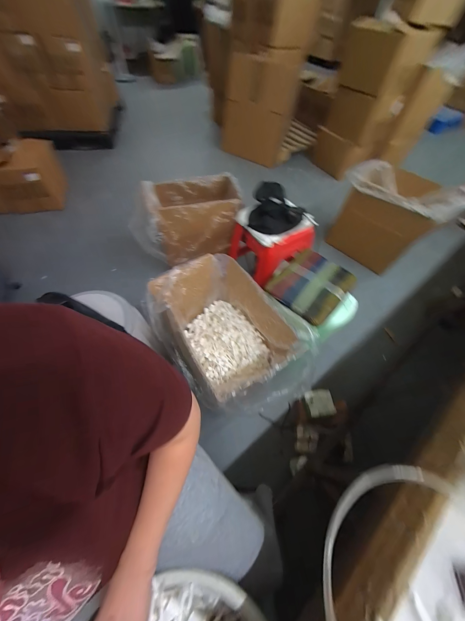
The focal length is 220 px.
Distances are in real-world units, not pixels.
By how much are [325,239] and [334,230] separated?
0.10 metres

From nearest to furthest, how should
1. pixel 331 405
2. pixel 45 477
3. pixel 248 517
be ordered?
pixel 45 477 → pixel 248 517 → pixel 331 405

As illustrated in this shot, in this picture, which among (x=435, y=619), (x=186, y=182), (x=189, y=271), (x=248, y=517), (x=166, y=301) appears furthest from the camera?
(x=186, y=182)

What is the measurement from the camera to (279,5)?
5.445ft

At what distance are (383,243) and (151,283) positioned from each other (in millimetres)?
1589

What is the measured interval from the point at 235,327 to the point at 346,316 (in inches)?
17.56

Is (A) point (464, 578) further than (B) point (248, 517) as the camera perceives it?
No

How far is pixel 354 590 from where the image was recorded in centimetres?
27.9

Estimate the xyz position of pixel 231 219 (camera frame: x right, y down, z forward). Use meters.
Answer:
(-0.003, -0.485, 1.135)

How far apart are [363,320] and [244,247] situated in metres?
0.82

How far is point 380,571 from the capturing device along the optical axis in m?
0.28

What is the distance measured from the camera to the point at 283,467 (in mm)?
891

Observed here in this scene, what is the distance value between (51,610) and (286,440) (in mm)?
898

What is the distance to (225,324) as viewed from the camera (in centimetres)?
98.1

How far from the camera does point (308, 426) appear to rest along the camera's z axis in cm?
95.6

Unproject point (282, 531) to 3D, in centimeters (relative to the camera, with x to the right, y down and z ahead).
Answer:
(16.5, 72.3, 73.5)

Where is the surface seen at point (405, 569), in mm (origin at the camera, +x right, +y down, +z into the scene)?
(205, 305, 267)

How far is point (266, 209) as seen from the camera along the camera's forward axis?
97.4 centimetres

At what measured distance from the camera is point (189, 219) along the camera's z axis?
1.10 meters

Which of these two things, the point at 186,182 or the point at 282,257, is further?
the point at 186,182

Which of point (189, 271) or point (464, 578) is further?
point (189, 271)

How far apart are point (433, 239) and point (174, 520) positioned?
231.3 cm

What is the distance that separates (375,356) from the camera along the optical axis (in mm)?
1269
